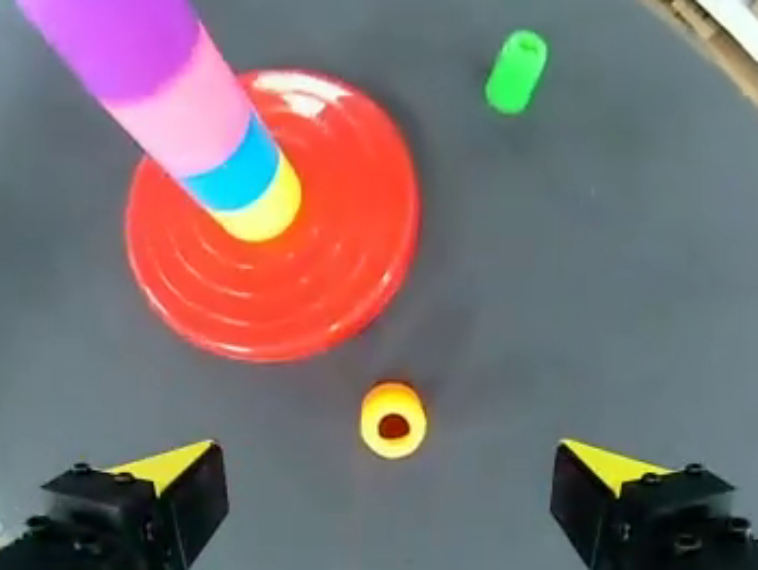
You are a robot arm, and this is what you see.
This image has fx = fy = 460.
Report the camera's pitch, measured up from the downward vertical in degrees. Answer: 8
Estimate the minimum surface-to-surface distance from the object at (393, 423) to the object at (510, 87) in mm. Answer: 172
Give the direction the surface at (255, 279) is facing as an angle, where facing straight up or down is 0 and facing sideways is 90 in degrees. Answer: 3
